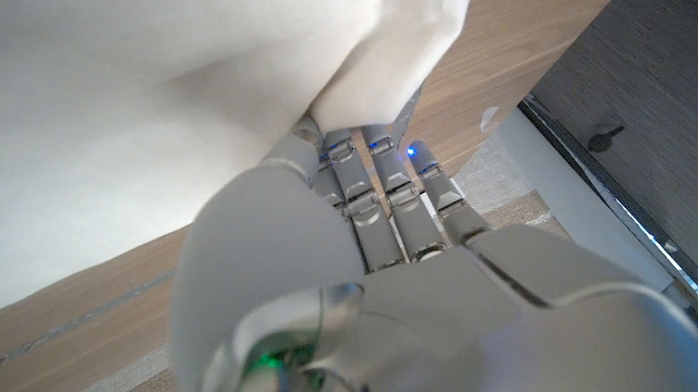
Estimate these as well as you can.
> How far is the spot at pixel (564, 178) away from the spot at pixel (609, 95)?
a) 23.5 cm
b) 111.0 cm
c) 39.4 cm
d) 66.2 cm
c) 39.4 cm
> I'd like to know the distance between the spot at pixel (103, 145) and the spot at pixel (601, 133).
a) 188.5 cm
b) 338.7 cm
a) 188.5 cm
> In this picture, how far from the camera is the spot at pixel (601, 133)?
a) 201.5 cm
b) 126.9 cm
b) 126.9 cm
> Report the depth value at the spot at pixel (514, 178).
a) 82.7 cm
b) 56.5 cm
b) 56.5 cm
> Please report the distance between the lens and the spot at pixel (103, 145).
a) 4.9 cm
b) 9.8 cm
b) 9.8 cm
> Camera-wise, the spot at pixel (110, 137) or the spot at pixel (497, 170), which is closer?
a) the spot at pixel (497, 170)
b) the spot at pixel (110, 137)
b) the spot at pixel (110, 137)
> Checking: how far is the spot at pixel (564, 178) from my camera right now?
a) 28.2 cm
b) 289.2 cm
c) 133.1 cm
d) 61.2 cm
c) 133.1 cm
> What is the distance between the camera and the spot at pixel (609, 95)?
a) 117.8 cm
b) 74.5 cm
a) 117.8 cm
